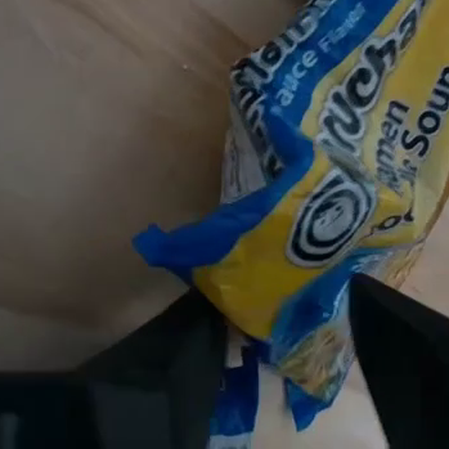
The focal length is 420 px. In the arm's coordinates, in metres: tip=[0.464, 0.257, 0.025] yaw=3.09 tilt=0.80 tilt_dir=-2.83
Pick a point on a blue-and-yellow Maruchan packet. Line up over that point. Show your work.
Blue-and-yellow Maruchan packet: pixel (341, 205)
Where the gripper would land: (292, 294)
Offset right in the image ≈ -0.014 m (as if seen from straight overhead; perspective puts the point's pixel right of the landing spot)
Offset up in the image ≈ 0.025 m
Image right, in the arm's axes = (cos(yaw), sin(yaw)) = (cos(3.09), sin(3.09)) = (-0.999, 0.052)
Image up, in the arm's axes = (-sin(yaw), cos(yaw)) = (-0.052, -0.999)
Move = offset right * image right + offset up * image up = -0.014 * (-0.999, 0.052) + 0.025 * (-0.052, -0.999) = (0.013, -0.026) m
New position = tip + move = (0.464, 0.257) + (0.013, -0.026) = (0.477, 0.231) m
Length of the move = sqrt(0.013^2 + (-0.026)^2) = 0.029 m
Lined up before the move (within 0.02 m)? 0.029 >= 0.02, so no
